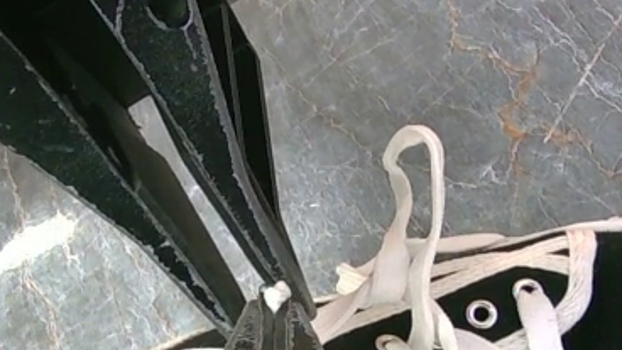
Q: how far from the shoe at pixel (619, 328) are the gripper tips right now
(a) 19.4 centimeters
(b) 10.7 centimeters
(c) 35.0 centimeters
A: (b)
